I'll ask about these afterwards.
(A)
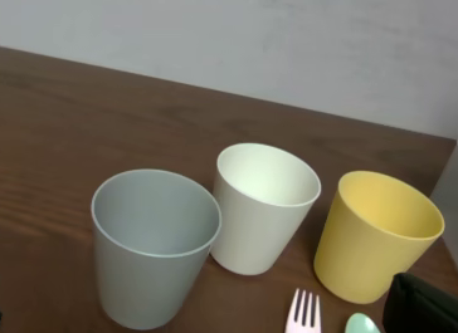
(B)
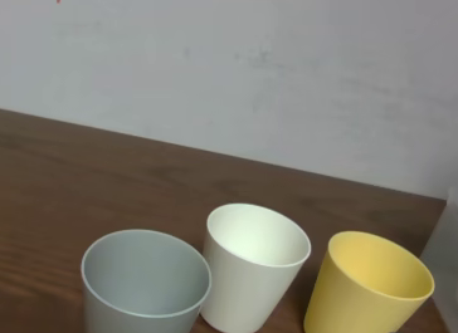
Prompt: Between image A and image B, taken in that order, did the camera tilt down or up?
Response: up

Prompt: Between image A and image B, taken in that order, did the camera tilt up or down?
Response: up

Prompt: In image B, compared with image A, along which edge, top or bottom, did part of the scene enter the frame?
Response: top

